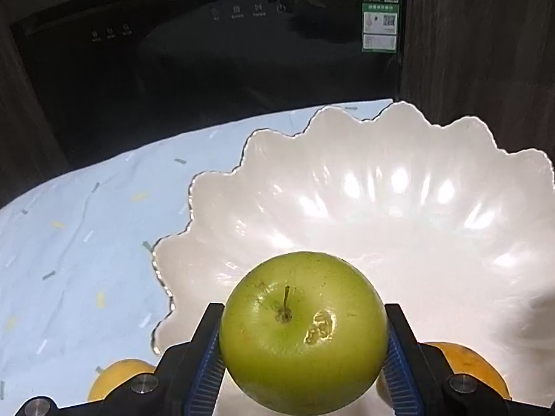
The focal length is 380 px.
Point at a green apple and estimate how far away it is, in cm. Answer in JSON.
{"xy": [303, 333], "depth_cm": 8.7}
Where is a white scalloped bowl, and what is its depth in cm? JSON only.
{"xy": [430, 198], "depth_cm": 29.2}
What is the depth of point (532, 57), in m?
0.400
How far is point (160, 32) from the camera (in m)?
0.434
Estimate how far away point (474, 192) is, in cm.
27.6
